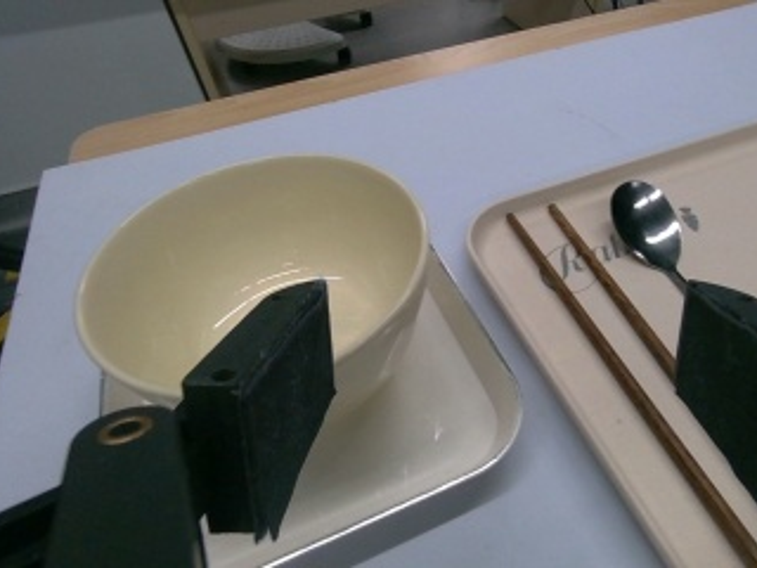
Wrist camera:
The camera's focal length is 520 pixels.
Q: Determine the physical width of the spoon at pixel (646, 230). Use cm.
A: 3.0
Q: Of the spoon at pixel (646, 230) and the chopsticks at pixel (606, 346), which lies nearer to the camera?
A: chopsticks
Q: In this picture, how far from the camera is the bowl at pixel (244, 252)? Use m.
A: 0.232
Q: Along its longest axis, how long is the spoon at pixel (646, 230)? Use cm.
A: 4.6
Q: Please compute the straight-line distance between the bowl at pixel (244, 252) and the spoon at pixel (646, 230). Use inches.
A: 7.6
